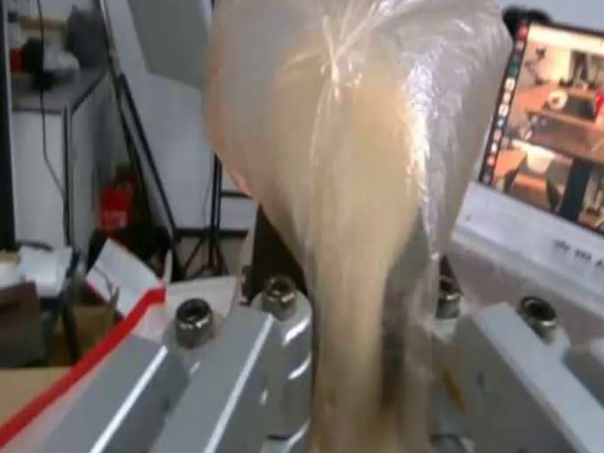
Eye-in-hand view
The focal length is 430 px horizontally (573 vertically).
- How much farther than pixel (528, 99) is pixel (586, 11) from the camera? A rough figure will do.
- 195 cm
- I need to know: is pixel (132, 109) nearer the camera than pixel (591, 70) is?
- no
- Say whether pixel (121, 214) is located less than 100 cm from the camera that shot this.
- no
